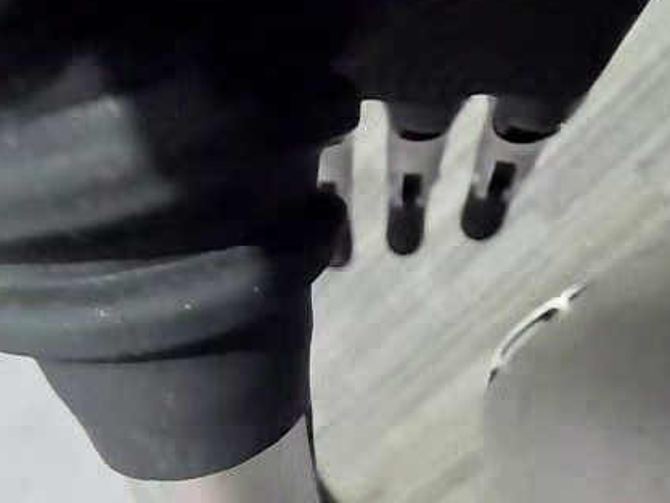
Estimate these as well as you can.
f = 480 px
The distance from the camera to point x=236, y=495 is 7 centimeters.
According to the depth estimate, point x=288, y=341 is 7 centimeters from the camera.
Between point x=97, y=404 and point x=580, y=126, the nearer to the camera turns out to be point x=97, y=404.
